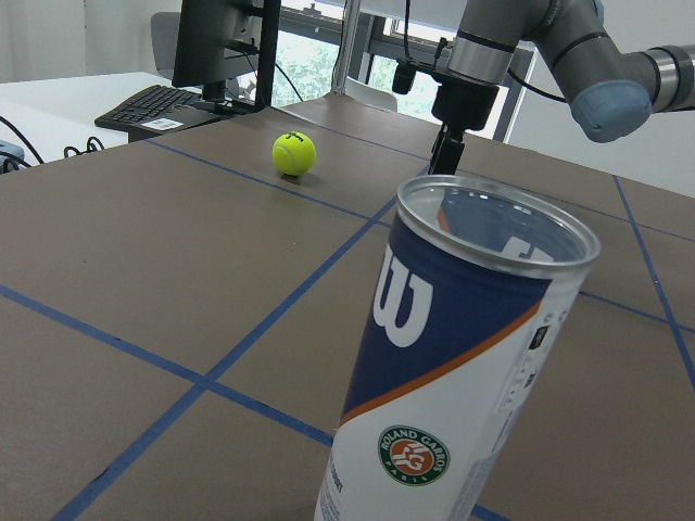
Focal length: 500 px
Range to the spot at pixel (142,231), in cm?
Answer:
The spot at pixel (142,231) lies at roughly 55.0cm from the camera.
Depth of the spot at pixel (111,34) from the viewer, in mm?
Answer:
From the lens, the spot at pixel (111,34) is about 2204mm away.
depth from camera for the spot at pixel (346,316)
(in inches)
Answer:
The camera is separated from the spot at pixel (346,316) by 19.2in.
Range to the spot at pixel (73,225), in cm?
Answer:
The spot at pixel (73,225) appears at a camera distance of 53.4cm.
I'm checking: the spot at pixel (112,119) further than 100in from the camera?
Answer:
nope
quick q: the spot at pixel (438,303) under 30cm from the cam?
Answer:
yep
